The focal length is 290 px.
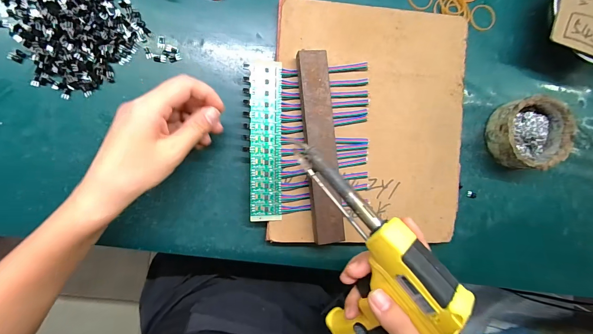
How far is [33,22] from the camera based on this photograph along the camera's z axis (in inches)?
11.19

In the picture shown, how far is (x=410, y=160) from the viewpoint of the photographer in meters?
0.33

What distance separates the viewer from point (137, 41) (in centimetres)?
30.6

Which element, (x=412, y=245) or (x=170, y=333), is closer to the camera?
(x=412, y=245)

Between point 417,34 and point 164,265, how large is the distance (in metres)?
0.47

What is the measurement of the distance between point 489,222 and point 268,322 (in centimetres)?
29.4

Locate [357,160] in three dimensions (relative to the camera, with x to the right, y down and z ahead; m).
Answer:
(0.067, -0.008, 0.326)

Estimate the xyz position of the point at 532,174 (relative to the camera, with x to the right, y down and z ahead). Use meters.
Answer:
(0.296, 0.010, 0.370)

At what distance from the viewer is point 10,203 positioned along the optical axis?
298 mm

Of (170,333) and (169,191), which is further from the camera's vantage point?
(169,191)

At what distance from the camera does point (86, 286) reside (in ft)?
3.26

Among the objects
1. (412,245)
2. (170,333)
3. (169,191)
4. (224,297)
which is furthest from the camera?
(224,297)

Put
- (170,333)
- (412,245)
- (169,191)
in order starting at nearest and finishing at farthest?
1. (412,245)
2. (170,333)
3. (169,191)

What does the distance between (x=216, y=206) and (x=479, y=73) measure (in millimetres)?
366

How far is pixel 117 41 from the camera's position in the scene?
0.988 ft

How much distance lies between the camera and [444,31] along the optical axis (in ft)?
1.11

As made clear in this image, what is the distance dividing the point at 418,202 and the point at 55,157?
387mm

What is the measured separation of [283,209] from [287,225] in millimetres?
17

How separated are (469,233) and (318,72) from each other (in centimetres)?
26.5

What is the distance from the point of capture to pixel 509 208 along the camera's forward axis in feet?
1.21

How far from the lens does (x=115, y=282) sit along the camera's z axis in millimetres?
1035

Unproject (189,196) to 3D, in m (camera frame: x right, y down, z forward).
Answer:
(-0.113, 0.032, 0.313)

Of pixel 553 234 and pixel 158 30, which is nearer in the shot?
pixel 158 30
